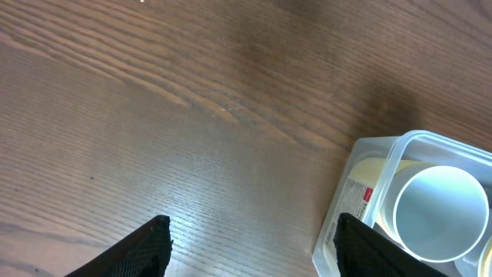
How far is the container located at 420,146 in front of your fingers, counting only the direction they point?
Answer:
4.7 inches.
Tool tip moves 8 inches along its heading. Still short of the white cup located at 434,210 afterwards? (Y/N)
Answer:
N.
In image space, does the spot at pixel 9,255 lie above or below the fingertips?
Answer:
Below.
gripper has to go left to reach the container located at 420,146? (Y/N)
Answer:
N.
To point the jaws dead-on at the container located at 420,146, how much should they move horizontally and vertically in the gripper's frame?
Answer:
Right 5.9 inches, down 1.1 inches.
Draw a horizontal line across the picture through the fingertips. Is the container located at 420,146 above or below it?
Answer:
Above.
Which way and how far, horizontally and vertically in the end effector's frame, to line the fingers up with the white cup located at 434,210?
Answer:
Right 6.9 inches, down 3.5 inches.
